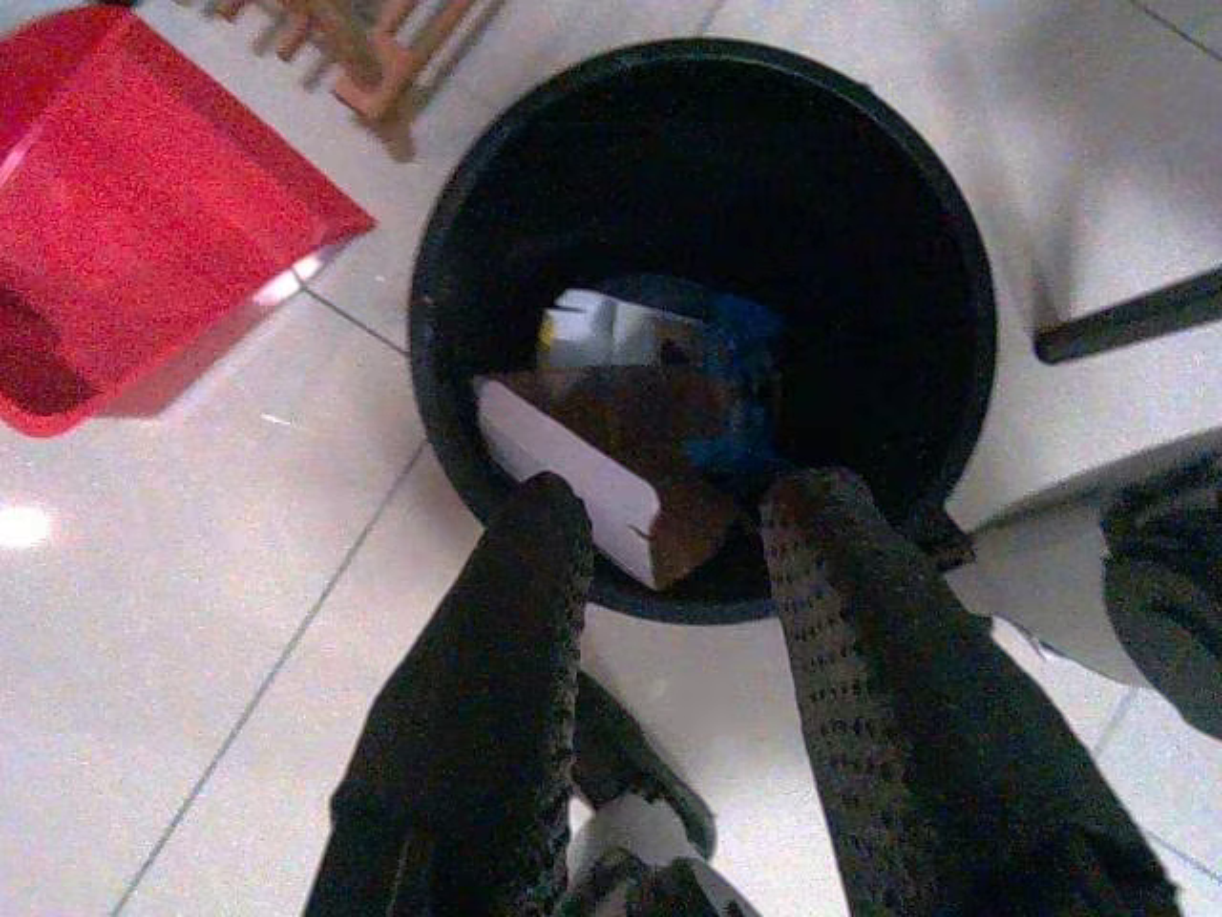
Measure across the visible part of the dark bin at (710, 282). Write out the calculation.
True span ≈ 25.2 cm
Edges: (414, 273), (990, 291)
Span in the image = √((990 − 414)² + (291 − 273)²) = 576 px
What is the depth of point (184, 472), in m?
0.577
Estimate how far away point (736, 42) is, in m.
0.338
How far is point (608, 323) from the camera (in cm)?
49.1
